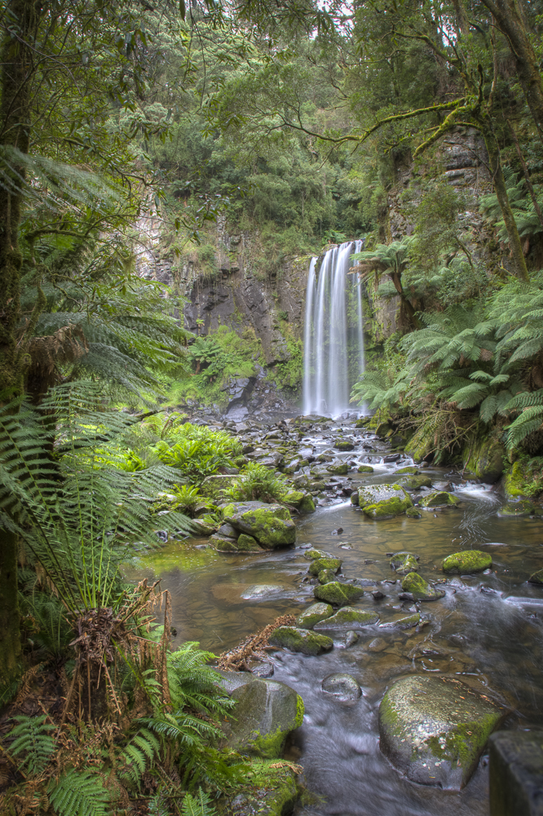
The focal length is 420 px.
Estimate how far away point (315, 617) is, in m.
3.267
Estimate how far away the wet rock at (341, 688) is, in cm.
249.8
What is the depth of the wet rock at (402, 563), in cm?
420.3
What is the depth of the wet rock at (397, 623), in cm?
313.9
